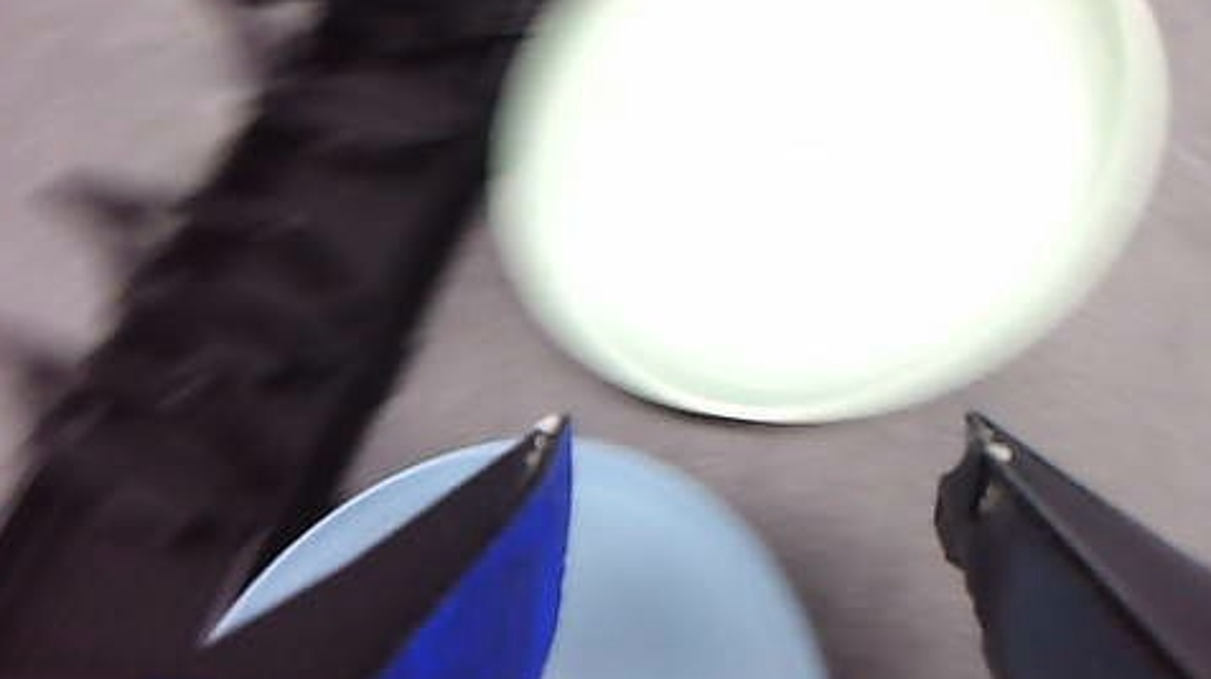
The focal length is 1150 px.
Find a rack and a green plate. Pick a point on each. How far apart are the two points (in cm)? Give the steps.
Rack: pixel (237, 250), depth ≈ 42.9 cm
Green plate: pixel (820, 136), depth ≈ 41.5 cm
Difference in the image plane ≈ 21.9 cm
Depth difference = 42.9 - 41.5 = 1.4 cm
Distance = √(difference in the image plane² + depth difference²) = √(21.9² + 1.4²) = 21.9 cm
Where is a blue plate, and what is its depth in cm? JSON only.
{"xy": [695, 677], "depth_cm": 33.8}
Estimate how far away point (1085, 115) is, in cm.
39.9
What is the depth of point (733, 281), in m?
0.40
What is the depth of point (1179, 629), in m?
0.08
